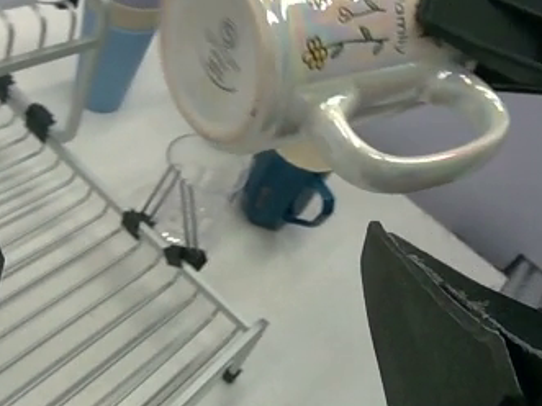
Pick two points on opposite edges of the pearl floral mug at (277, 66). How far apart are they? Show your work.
True size ≈ 12.1 cm
Edge pixels: (166, 75), (456, 52)
Apparent size = √((456 − 166)² + (75 − 52)²) = 291 px
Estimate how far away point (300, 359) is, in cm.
61.5
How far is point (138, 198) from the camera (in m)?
0.69
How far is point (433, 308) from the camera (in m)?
0.10
